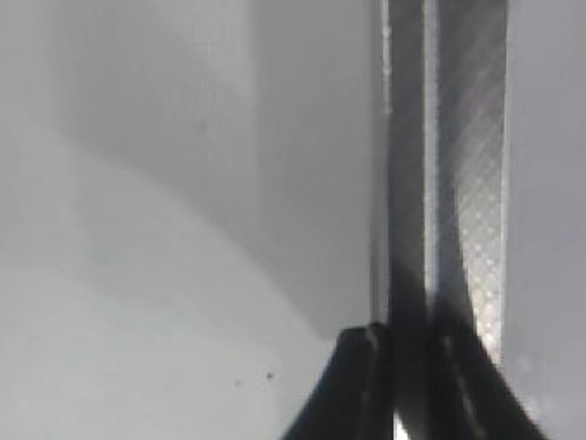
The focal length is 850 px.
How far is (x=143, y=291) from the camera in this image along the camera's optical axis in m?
0.12

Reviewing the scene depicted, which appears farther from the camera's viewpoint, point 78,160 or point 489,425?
point 78,160

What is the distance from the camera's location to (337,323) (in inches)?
5.02

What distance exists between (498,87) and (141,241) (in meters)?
0.05

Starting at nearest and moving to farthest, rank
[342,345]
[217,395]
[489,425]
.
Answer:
1. [489,425]
2. [342,345]
3. [217,395]

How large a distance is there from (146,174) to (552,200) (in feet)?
0.19

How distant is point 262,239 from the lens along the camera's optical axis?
0.12m

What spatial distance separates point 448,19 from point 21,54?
54mm

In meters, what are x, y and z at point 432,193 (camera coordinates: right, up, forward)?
(0.019, 0.004, 0.115)

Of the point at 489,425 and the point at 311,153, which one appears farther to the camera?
the point at 311,153

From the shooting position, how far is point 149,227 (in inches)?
4.76

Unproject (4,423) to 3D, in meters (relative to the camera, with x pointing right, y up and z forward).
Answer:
(-0.042, -0.029, 0.133)

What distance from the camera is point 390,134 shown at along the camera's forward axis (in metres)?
0.11

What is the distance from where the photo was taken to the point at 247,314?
4.99 inches

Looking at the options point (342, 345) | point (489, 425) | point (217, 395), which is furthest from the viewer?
point (217, 395)

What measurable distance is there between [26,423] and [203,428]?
2.5 centimetres

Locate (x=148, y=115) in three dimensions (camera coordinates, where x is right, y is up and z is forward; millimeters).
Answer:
(-19, 14, 114)

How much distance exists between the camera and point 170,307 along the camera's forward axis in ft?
0.41

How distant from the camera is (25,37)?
0.11 metres

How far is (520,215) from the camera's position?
12.0cm

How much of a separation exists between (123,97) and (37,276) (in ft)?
0.10

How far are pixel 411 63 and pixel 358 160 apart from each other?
0.053 feet

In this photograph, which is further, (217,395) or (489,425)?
(217,395)
